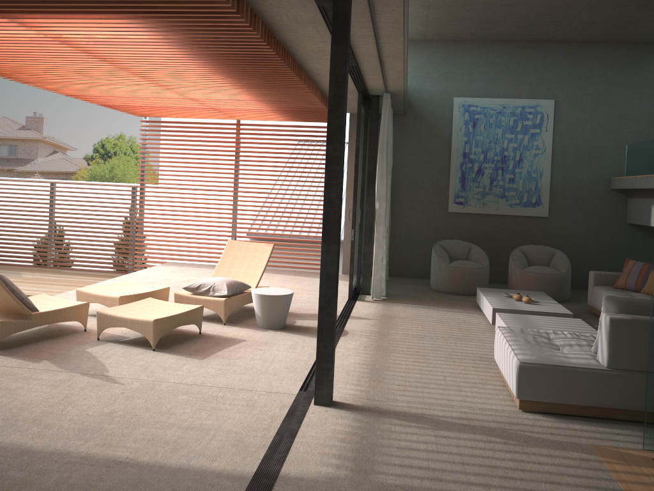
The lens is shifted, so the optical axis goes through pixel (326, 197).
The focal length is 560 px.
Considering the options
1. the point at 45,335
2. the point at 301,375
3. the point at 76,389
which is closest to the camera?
the point at 76,389

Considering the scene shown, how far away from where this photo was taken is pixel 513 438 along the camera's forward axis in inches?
143

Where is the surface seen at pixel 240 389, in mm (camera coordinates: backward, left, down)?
(-4305, 660, 1460)

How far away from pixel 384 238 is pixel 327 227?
14.0 ft

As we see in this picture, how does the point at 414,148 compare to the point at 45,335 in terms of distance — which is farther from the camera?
the point at 414,148

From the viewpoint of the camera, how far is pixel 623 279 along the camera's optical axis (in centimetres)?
737

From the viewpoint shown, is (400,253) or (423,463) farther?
(400,253)

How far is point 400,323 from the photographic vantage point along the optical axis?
662 centimetres

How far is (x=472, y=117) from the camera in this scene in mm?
10052

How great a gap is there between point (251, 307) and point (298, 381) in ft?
9.01

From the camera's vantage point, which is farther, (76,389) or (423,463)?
(76,389)

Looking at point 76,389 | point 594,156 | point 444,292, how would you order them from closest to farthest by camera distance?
1. point 76,389
2. point 444,292
3. point 594,156

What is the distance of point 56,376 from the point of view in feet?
14.5

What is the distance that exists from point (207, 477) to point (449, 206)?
25.5 ft

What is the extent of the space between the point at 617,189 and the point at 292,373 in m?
7.48

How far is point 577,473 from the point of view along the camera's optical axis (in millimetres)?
3194

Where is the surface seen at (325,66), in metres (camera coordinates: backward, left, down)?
(-6.51, 0.02, -1.52)

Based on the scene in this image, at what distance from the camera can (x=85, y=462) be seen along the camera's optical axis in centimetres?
309

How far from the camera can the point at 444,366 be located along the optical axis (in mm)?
5077

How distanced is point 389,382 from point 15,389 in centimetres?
281

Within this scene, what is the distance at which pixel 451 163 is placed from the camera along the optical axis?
398 inches

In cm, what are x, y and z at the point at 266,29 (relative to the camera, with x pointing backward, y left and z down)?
(-483, 52, -144)

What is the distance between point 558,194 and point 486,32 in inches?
121
